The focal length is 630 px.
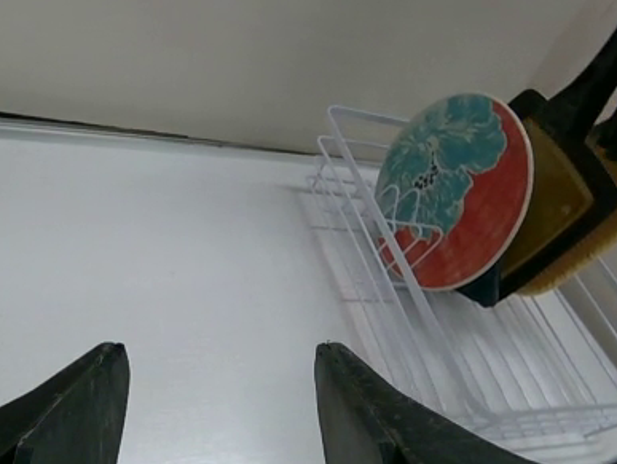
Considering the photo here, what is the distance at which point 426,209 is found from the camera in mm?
715

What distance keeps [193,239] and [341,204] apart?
23.7 centimetres

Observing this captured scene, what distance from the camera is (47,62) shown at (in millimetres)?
643

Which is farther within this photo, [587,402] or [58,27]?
[587,402]

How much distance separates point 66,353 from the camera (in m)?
0.489

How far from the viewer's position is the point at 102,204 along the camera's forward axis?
624 mm

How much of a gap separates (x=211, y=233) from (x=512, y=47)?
1.736 feet

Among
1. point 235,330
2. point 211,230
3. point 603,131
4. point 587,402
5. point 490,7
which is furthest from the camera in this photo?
point 490,7

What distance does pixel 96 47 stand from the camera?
65.5cm

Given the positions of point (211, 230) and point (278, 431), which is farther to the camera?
point (211, 230)

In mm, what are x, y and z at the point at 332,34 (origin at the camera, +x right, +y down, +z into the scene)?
(26, -235, 773)

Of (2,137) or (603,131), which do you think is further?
(2,137)

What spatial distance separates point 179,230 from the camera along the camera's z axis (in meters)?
0.648

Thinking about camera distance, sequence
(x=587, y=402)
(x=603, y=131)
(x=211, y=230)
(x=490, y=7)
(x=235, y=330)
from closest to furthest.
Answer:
1. (x=603, y=131)
2. (x=235, y=330)
3. (x=211, y=230)
4. (x=587, y=402)
5. (x=490, y=7)

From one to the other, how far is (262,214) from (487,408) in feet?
1.067

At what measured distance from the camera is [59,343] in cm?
49.2

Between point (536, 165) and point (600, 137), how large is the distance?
234 millimetres

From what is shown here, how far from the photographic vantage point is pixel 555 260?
69.5 cm

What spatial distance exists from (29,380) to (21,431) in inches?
16.61

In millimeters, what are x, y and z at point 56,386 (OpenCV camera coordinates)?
(-44, 27, 104)

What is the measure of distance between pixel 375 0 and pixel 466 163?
0.234 m

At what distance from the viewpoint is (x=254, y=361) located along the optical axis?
0.573 m

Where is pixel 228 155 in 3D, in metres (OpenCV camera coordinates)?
(-0.100, -0.094, 0.780)
